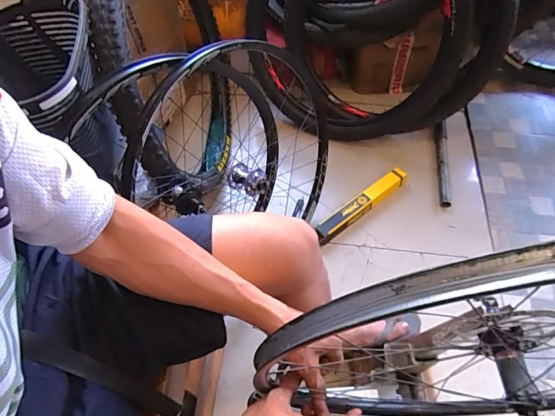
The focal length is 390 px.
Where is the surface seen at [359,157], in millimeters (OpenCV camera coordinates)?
(279, -173, 1303)

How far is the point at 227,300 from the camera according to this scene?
1.505 ft

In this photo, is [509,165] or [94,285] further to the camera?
[509,165]

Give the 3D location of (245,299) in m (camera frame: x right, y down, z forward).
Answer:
(-0.039, 0.110, 0.462)

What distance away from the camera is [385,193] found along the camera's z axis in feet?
3.882

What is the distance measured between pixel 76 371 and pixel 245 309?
20.3 cm

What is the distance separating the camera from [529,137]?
4.340ft

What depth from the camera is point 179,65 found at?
708 millimetres

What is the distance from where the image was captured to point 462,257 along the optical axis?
41.63 inches

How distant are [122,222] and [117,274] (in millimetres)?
59

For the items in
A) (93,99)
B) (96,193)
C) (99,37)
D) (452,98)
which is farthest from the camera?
(452,98)

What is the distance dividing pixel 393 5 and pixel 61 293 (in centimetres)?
122.3

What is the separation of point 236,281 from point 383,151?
969mm

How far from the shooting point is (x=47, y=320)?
0.438m

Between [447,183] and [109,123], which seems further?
[447,183]

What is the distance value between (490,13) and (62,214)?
1.273 metres

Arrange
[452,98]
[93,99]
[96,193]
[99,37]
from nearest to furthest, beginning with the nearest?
[96,193], [93,99], [99,37], [452,98]

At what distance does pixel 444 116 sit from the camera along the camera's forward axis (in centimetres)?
118.5

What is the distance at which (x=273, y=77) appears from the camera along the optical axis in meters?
1.312

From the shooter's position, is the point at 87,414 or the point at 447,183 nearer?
the point at 87,414

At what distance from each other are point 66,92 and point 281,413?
574 mm

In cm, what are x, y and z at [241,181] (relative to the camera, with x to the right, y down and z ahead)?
(-8.4, -6.3, 89.5)

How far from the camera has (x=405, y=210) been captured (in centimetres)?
117.4
